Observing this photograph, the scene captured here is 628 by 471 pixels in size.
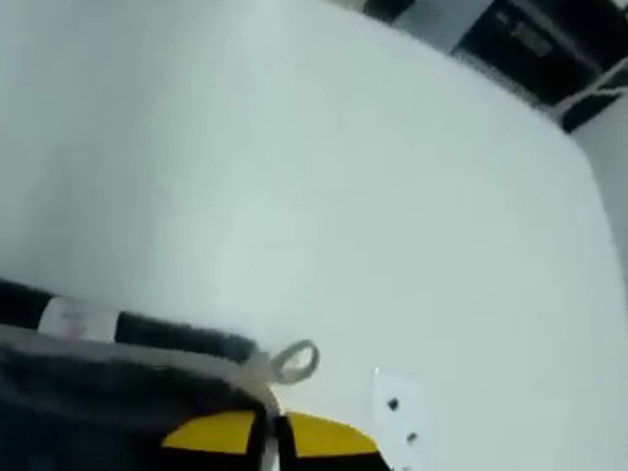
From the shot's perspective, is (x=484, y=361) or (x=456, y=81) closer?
(x=484, y=361)

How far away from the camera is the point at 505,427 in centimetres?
29.1

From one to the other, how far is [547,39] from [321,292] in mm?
2183

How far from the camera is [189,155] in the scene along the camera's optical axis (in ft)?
0.855

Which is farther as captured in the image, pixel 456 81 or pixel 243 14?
pixel 456 81

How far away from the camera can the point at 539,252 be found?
1.347ft

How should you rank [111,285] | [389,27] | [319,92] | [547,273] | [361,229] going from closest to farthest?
[111,285] → [361,229] → [319,92] → [547,273] → [389,27]

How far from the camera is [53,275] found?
189mm

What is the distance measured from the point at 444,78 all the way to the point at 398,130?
0.177m

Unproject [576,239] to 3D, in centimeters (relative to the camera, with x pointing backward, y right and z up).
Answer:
(-48.0, 41.4, -0.4)

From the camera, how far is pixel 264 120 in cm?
30.3

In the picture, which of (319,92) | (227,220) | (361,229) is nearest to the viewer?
(227,220)

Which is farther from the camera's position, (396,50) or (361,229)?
(396,50)

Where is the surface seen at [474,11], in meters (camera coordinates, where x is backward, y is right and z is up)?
(-1.541, 0.861, 1.137)

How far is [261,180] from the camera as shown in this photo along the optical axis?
278 millimetres

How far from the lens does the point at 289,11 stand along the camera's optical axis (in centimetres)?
38.8

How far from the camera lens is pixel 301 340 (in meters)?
0.243

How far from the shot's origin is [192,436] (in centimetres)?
8.4

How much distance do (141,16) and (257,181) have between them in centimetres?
22.2

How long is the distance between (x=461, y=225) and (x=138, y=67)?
13.27 inches

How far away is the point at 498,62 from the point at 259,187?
2109 millimetres

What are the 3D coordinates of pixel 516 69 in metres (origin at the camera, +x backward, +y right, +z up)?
(-1.807, 1.218, 0.962)

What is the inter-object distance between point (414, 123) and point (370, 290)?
0.207 m
